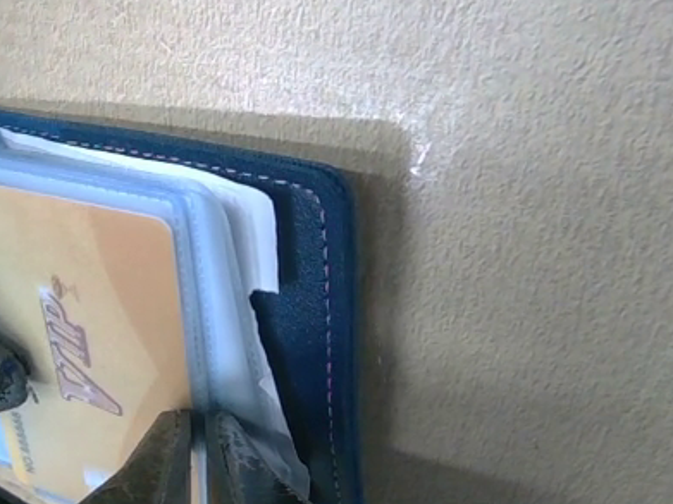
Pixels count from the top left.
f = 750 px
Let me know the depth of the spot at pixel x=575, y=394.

About 11.4 cm.

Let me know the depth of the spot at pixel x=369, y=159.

About 11.3 cm.

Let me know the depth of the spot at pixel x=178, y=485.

About 9.5 cm.

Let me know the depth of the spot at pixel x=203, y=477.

About 12.8 cm.

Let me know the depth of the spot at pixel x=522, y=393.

About 11.8 cm.

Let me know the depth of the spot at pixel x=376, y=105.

About 10.9 cm.

